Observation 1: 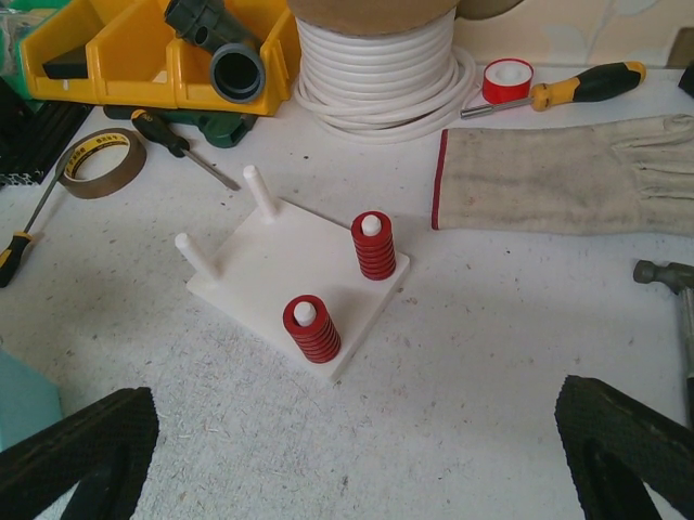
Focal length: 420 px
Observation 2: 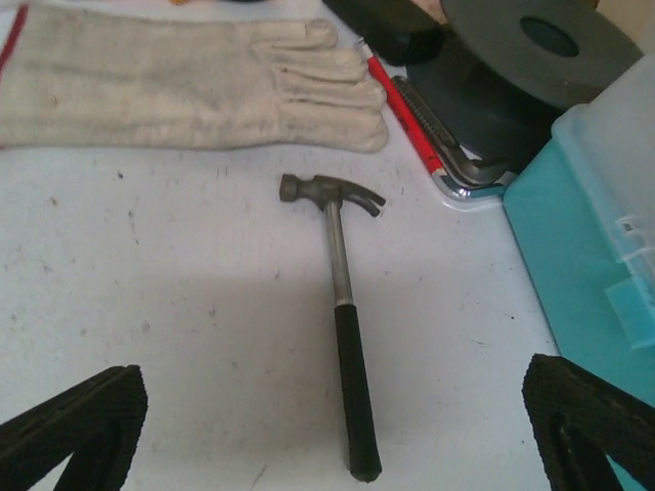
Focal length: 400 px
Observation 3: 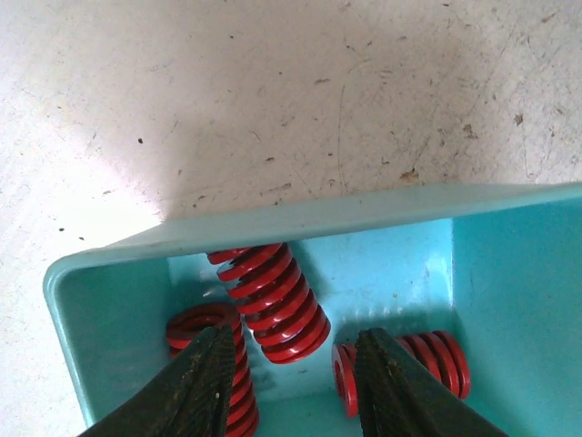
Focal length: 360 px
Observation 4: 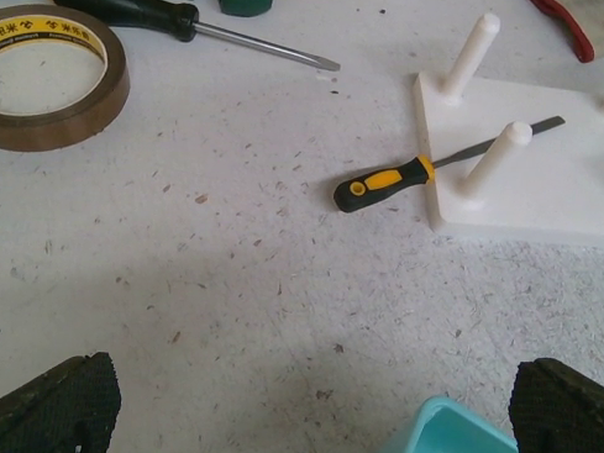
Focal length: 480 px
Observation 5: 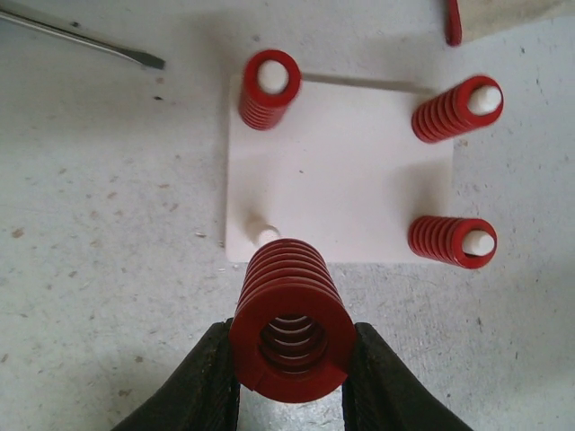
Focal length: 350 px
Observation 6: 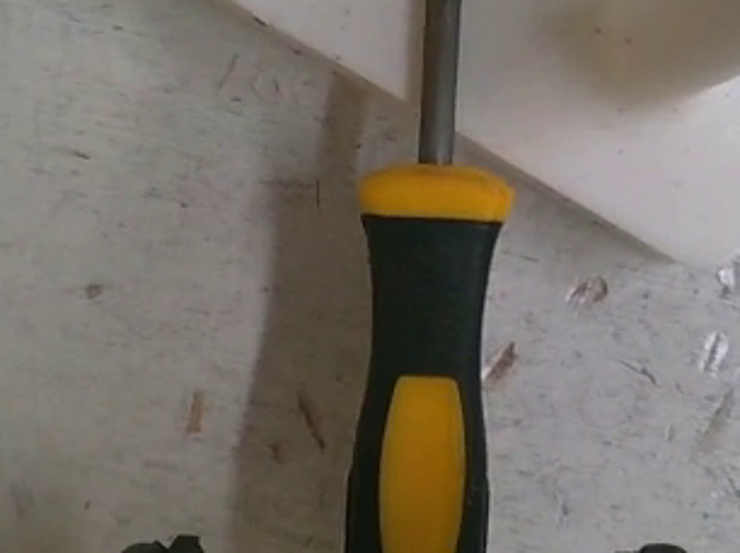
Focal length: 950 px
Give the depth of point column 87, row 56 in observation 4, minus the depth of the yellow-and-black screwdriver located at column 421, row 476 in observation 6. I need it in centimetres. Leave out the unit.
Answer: 20.4
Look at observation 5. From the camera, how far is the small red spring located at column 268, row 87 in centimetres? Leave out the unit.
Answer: 17.2
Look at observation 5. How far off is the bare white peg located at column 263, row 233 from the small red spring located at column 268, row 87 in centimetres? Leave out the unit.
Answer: 9.6
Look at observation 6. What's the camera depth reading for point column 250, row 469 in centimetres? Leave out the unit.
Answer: 12.7
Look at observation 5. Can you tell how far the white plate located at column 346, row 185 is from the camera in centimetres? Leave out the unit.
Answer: 25.2
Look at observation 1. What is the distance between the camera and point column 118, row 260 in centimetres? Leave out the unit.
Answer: 41.6
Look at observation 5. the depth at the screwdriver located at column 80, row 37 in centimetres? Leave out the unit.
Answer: 21.8
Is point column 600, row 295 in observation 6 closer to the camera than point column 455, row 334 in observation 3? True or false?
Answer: True.
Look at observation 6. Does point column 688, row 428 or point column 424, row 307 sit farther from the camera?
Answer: point column 688, row 428
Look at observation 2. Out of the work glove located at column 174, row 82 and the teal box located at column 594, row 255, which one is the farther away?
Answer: work glove
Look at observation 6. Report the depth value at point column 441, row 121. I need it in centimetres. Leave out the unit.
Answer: 10.5
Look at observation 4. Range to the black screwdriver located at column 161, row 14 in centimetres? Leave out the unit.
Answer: 31.0
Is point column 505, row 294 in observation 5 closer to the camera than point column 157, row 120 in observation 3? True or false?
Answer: False.
